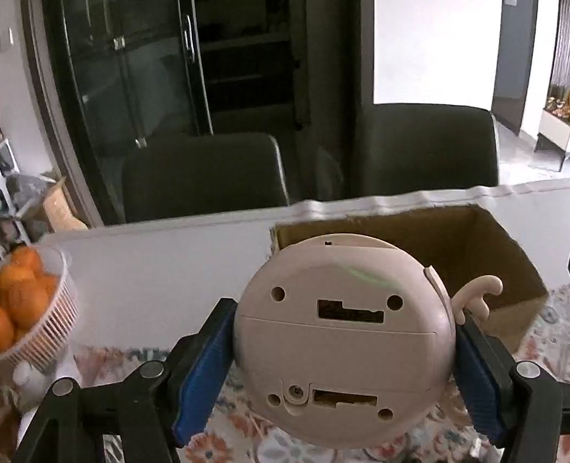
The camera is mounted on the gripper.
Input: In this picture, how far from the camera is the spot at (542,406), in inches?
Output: 2.0 inches.
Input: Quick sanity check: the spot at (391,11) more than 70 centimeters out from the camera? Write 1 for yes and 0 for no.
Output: 1
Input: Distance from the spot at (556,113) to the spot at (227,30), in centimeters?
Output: 285.6 centimeters.
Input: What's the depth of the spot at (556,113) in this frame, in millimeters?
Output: 1843 millimeters.
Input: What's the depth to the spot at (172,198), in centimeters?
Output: 68.8 centimeters.
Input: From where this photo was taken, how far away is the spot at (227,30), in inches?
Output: 101.1 inches.
